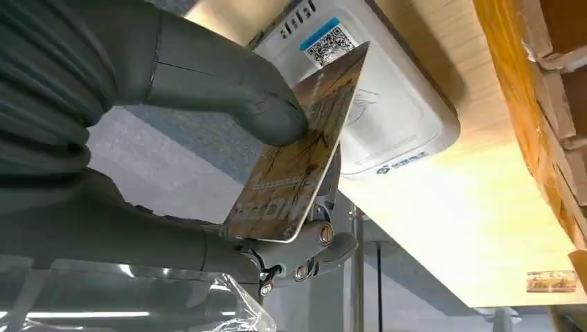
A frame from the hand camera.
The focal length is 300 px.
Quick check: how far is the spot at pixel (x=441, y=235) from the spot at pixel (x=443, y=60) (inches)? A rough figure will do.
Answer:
9 in
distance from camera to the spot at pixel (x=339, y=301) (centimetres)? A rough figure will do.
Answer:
113 cm
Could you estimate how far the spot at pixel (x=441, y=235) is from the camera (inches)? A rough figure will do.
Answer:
13 in
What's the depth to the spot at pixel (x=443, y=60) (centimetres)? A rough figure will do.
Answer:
17 cm
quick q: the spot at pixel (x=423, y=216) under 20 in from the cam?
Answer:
yes
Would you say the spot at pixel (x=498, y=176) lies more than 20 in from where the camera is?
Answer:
no
